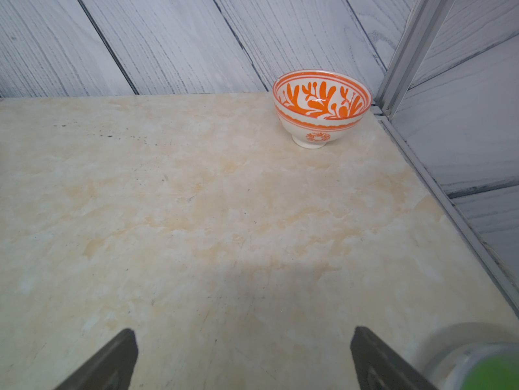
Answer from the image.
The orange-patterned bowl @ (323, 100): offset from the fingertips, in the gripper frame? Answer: 0.106 m to the right, 0.071 m up, 0.267 m forward
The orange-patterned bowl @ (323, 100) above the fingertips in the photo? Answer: yes
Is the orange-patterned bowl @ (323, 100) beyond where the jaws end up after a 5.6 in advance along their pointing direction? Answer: yes
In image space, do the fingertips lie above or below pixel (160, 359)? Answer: above
